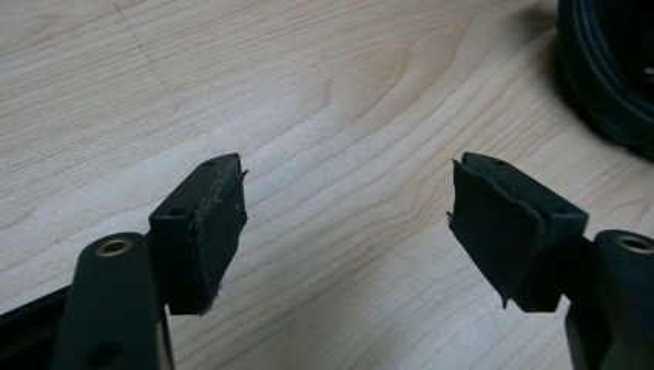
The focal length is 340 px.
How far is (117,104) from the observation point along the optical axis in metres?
0.15

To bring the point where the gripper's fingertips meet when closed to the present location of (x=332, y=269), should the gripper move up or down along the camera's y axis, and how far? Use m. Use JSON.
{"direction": "down", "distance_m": 0.037}

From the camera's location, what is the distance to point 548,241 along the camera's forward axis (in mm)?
71

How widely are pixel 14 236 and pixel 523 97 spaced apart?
0.777 feet

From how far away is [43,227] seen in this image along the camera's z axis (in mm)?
122

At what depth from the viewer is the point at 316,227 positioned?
0.445 feet

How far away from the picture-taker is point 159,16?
17.0 cm

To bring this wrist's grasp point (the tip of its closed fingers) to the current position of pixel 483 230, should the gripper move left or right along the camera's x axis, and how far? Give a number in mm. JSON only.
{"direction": "right", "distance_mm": 37}

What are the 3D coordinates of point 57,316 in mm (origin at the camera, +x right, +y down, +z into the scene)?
(-51, 25, 63)

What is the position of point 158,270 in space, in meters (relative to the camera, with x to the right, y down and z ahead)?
(-0.036, 0.018, 0.071)

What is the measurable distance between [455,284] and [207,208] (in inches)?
4.06

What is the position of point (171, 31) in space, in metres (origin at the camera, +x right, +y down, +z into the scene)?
(-0.078, -0.077, 0.167)

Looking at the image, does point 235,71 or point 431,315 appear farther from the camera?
point 235,71

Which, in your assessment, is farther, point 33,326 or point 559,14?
point 559,14

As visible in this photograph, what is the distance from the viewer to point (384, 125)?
161 millimetres

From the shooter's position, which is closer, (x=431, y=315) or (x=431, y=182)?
(x=431, y=315)

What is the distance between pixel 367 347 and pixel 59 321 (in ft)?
0.30

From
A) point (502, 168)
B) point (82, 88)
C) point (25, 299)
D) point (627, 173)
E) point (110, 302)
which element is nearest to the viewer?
point (110, 302)

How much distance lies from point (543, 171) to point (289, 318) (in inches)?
5.42

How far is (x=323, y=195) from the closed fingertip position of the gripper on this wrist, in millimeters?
36

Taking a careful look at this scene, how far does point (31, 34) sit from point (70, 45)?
1.8 centimetres

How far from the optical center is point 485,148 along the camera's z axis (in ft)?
0.54

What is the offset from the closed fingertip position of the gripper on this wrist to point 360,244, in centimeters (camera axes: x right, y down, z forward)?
(0.9, 2.8, 2.7)

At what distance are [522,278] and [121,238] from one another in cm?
9.0

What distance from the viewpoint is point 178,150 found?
0.463 ft

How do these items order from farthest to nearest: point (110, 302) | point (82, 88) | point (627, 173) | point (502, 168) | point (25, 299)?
point (627, 173) → point (82, 88) → point (25, 299) → point (502, 168) → point (110, 302)

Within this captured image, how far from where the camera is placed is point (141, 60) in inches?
6.19
